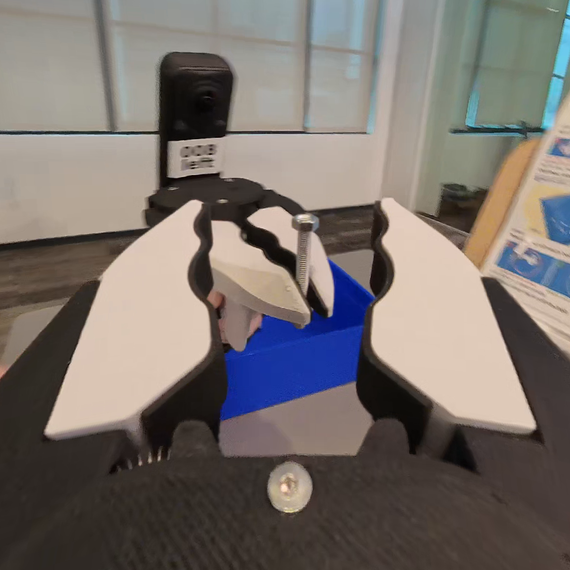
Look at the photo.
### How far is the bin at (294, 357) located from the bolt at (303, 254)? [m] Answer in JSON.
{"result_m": 0.335}

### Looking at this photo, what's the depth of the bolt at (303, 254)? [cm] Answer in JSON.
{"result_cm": 15.9}

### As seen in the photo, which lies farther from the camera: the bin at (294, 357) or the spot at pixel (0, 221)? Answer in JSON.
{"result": "spot at pixel (0, 221)"}

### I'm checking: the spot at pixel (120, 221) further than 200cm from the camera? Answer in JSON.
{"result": true}

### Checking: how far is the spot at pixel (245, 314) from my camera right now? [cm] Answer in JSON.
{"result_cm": 18.8}

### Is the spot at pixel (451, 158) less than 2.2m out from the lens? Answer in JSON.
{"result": false}

